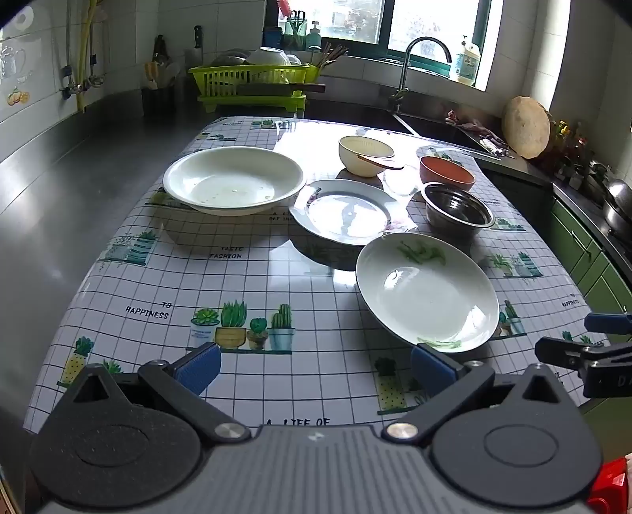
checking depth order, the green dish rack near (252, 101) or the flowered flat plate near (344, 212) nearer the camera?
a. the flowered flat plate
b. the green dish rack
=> a
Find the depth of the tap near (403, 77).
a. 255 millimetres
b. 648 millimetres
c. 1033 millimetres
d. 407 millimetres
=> c
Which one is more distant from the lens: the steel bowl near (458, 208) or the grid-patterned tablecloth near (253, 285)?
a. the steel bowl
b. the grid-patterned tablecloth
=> a
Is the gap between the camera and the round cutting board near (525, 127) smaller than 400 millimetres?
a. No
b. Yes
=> a
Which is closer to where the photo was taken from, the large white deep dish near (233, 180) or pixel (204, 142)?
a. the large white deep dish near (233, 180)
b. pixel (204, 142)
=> a
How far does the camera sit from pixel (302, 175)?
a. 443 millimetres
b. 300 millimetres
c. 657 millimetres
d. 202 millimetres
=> a
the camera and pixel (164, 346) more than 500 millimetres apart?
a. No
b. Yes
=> a
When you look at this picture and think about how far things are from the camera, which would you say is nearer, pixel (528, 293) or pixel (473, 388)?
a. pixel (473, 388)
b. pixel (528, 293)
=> a
